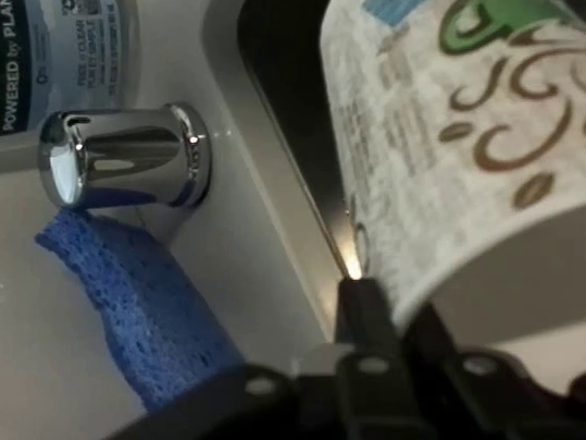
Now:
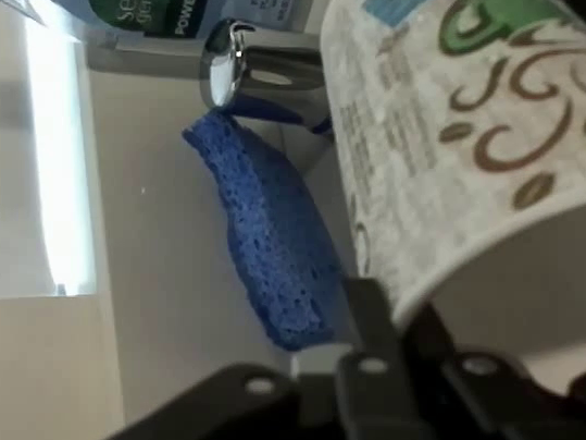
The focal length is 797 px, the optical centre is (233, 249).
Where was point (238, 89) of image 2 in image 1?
[86, 184]
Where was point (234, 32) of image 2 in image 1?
[68, 125]
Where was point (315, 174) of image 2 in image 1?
[180, 243]
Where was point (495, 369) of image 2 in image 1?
on the gripper
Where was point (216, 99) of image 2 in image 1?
[64, 196]
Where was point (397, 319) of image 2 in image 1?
on the gripper
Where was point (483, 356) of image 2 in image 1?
on the gripper
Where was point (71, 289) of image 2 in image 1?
out of view
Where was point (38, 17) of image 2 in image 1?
out of view
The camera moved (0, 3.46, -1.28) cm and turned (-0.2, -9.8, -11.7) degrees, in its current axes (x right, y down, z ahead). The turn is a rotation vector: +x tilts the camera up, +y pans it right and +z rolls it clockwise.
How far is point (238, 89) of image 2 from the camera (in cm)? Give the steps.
Same point in image 1: (86, 184)
Lens distortion: small
Corrected for the turn = (86, 184) rotated by (0.2, 9.8, 11.7) degrees = (239, 168)
Parallax in y = 168 - 89 = 79 px
Pixels from centre = 168 - 249 = -81 px
Depth = (focal length · move down - pixels from centre · move ahead) / parallax = (797 · 3.46 - (-81) · (-1.28)) / 79 = (2757.62 - 103.68) / 79 = 2653.94 / 79 = 33.6 cm
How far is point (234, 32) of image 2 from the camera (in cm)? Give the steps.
Same point in image 1: (68, 125)
Lens distortion: small
Corrected for the turn = (68, 125) rotated by (0.2, 9.8, 11.7) degrees = (234, 108)
Parallax in y = 108 - 32 = 76 px
Pixels from centre = 108 - 249 = -141 px
Depth = (focal length · move down - pixels from centre · move ahead) / parallax = (797 · 3.46 - (-141) · (-1.28)) / 76 = (2757.62 - 180.48) / 76 = 2577.14 / 76 = 33.9 cm
